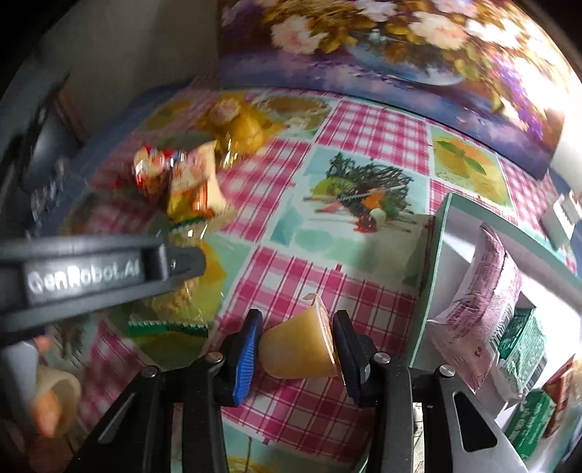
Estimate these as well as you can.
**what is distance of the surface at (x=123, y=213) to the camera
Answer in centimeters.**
20.3

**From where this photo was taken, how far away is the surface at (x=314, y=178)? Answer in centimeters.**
19.1

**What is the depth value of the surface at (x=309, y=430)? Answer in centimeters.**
10.9

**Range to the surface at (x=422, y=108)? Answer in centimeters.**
22.6

